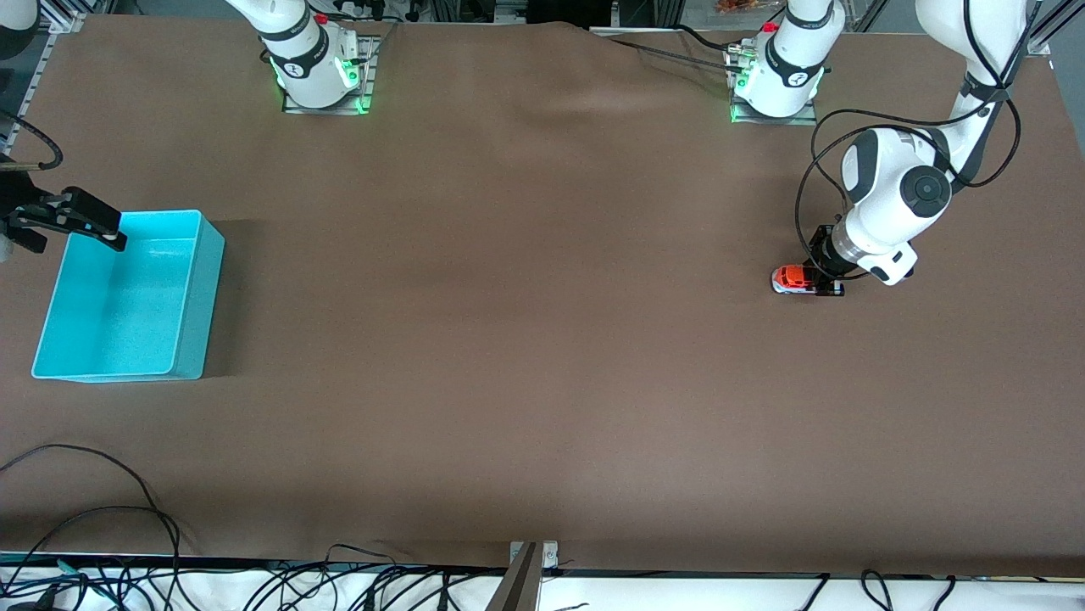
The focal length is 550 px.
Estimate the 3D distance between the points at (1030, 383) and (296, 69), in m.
1.59
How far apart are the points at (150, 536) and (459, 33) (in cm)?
120.9
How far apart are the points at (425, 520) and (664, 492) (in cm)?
42.9
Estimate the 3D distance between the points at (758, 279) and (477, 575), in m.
0.77
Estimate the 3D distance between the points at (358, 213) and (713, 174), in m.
0.77
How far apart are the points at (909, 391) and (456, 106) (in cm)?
110.3
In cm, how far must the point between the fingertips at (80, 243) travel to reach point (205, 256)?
44.8
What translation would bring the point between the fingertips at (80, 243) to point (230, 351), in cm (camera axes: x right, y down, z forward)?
-5.4, 16.3, 41.4
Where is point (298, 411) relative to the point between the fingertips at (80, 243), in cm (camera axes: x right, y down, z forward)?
9.4, 27.2, 37.8
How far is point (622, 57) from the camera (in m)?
1.27
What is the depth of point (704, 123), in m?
1.24
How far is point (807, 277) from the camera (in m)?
1.06
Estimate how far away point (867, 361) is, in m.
1.07
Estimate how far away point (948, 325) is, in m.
1.09
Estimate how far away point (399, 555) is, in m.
0.95
